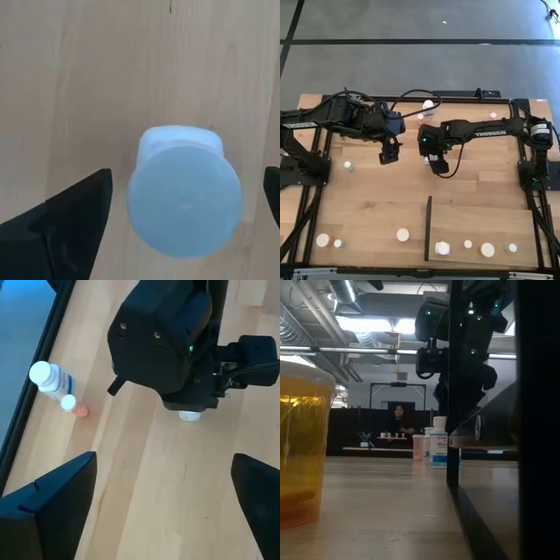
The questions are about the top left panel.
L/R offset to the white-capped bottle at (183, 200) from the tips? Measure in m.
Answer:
left: 0.005 m
